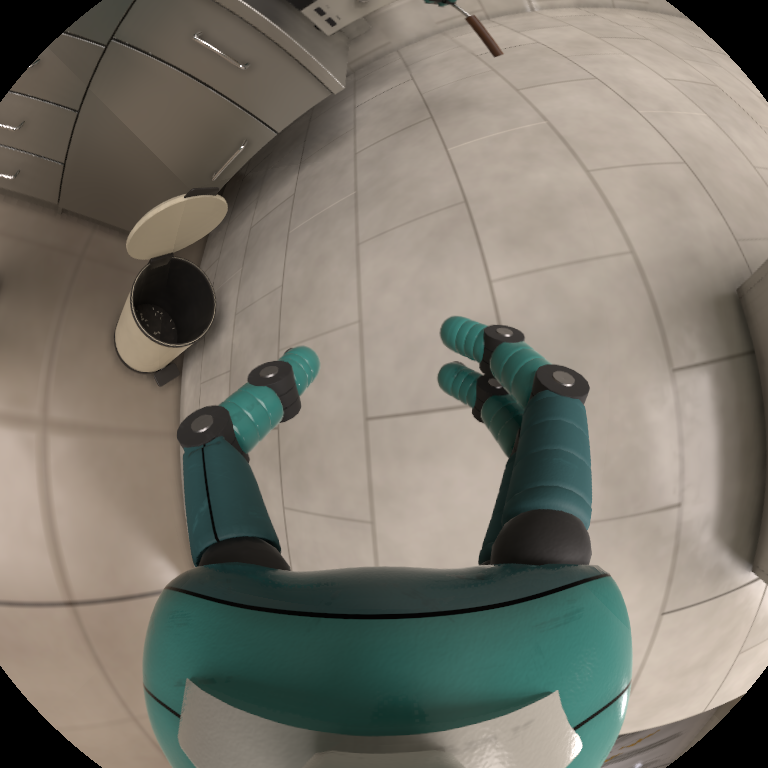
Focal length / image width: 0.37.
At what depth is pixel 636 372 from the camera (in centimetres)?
22.5

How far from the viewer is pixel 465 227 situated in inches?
14.01

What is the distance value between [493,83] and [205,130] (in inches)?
26.25

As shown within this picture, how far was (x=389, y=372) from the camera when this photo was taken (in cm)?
39.1

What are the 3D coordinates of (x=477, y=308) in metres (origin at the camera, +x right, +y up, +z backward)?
(0.116, 0.094, -0.336)

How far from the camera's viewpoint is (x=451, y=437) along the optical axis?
33.3 cm

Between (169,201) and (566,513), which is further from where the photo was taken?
(169,201)

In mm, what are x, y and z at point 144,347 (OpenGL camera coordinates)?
(-602, 92, -541)

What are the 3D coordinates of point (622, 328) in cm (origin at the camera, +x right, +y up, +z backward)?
(26.5, 6.2, -23.8)

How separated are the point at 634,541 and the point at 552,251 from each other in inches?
14.04

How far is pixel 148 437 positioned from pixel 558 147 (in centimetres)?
124.7

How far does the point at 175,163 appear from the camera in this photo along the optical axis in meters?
0.449

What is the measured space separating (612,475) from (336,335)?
429 millimetres

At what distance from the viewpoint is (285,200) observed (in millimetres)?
638

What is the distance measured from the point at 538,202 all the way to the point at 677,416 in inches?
12.66

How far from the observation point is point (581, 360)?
26.3cm

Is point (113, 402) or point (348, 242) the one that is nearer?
point (348, 242)

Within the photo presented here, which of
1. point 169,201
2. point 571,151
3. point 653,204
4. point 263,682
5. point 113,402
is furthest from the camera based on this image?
point 113,402

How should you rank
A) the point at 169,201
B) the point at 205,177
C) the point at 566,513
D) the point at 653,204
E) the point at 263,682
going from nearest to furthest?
1. the point at 263,682
2. the point at 566,513
3. the point at 653,204
4. the point at 169,201
5. the point at 205,177

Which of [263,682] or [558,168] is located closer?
[263,682]

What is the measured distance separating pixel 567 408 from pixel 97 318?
43.71 inches

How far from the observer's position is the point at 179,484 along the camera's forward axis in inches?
30.10

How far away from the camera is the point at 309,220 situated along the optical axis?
554 mm
